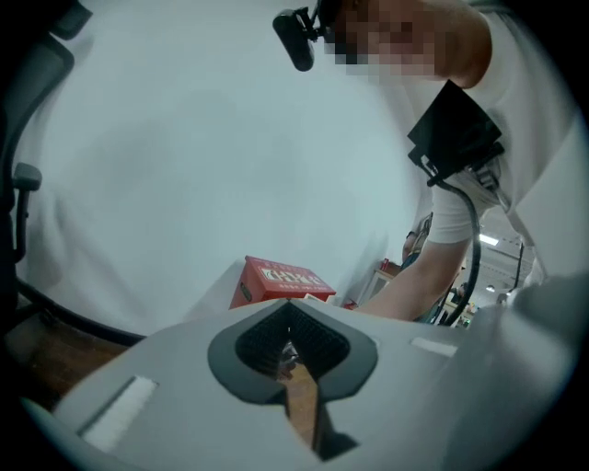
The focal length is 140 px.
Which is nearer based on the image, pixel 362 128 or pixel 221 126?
pixel 221 126

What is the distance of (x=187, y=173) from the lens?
32.5 centimetres

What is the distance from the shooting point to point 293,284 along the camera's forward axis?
399 millimetres

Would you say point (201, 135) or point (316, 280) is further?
point (316, 280)

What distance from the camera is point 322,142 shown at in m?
0.545

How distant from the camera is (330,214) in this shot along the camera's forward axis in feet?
2.169

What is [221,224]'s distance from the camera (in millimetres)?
410

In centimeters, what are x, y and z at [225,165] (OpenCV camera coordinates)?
(-21.7, -21.7, 37.8)

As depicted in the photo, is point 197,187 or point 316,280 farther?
point 316,280

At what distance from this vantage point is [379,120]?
0.752 m

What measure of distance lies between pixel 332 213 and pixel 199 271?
0.612 meters

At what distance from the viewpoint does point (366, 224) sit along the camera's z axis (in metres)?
0.899

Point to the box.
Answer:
(277,281)

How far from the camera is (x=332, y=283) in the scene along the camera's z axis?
83.0cm

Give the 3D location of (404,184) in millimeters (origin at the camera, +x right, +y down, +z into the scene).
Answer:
(1177, -544, 1221)

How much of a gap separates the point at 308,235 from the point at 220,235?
0.359 meters

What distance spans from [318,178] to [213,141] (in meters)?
0.425

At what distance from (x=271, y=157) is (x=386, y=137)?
1.006 metres
